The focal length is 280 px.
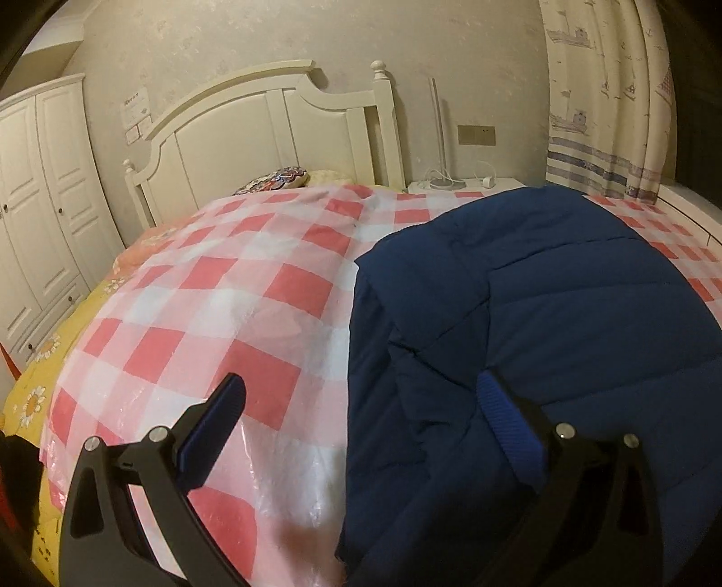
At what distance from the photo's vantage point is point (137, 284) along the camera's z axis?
0.939 ft

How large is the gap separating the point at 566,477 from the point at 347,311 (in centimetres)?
23.3

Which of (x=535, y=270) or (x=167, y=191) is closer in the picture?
(x=535, y=270)

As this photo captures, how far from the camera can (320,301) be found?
0.865 ft

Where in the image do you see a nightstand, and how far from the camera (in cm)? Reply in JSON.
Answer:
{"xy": [465, 184], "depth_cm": 100.8}

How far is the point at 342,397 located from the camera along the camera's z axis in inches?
7.49

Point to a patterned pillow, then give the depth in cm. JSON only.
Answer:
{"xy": [275, 179], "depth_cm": 88.7}

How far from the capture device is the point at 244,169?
3.708 feet

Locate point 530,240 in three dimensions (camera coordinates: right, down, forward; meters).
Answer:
(0.112, -0.037, 0.155)

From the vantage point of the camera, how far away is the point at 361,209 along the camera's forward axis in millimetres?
452

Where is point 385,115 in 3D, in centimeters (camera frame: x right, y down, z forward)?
(10.7, -72.4, 94.0)

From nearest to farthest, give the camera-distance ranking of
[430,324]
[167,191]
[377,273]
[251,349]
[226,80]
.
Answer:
1. [430,324]
2. [377,273]
3. [251,349]
4. [226,80]
5. [167,191]

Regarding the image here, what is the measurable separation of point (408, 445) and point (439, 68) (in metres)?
1.28

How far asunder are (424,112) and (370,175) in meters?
0.37

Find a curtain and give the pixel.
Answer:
[605, 99]

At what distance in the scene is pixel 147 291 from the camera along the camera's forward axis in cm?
26.0

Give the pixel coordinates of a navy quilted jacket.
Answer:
[563,316]

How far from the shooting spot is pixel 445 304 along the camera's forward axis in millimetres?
138

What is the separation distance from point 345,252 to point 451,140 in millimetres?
1006

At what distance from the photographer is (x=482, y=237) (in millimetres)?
171

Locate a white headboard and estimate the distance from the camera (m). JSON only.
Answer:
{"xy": [270, 131], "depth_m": 1.021}

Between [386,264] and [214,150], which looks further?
[214,150]
